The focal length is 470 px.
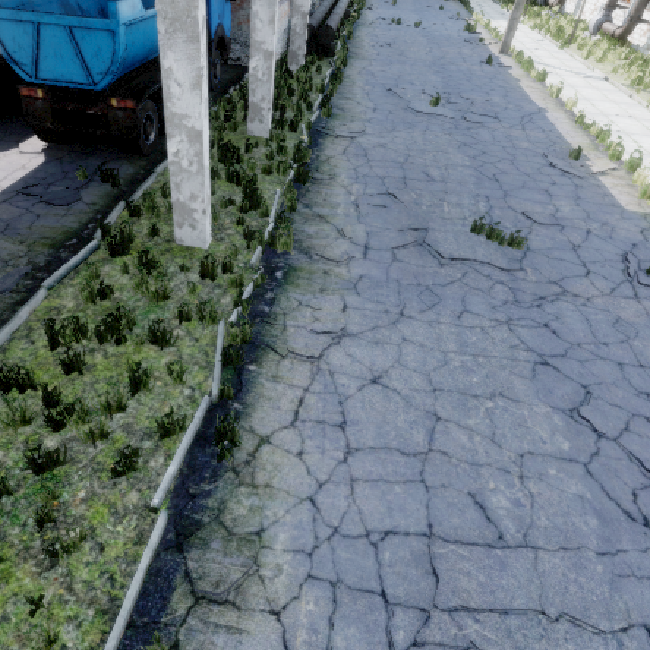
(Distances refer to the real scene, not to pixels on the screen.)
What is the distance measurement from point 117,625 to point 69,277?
17.7ft

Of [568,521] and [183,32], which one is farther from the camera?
[183,32]

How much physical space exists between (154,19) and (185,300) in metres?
7.47

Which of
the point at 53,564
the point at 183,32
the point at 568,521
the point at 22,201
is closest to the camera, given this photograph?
the point at 53,564

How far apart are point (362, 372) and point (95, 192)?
7002 millimetres

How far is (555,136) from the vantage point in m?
15.5

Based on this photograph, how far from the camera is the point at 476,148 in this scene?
14.0 meters

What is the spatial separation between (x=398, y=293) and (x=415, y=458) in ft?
10.6

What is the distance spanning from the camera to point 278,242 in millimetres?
8528

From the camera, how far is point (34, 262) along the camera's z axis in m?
7.35

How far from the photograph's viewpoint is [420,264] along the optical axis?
8852 mm

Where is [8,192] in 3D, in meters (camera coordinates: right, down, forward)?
(-6.59, -2.75, 8.97)

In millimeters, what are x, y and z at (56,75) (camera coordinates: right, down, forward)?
(-5647, -5235, 9173)

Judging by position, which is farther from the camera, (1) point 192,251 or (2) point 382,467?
(1) point 192,251

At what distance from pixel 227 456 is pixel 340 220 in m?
6.06

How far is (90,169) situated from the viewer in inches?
397

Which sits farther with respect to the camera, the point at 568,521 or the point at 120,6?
the point at 120,6

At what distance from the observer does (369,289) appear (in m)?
8.05

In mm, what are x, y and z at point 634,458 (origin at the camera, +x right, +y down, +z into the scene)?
(3639, 1599, 6106)

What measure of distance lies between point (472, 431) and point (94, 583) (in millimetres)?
4479

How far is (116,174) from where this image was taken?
9774mm

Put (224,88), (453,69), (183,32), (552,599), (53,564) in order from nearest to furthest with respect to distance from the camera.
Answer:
1. (53,564)
2. (552,599)
3. (183,32)
4. (224,88)
5. (453,69)

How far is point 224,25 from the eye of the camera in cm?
1509
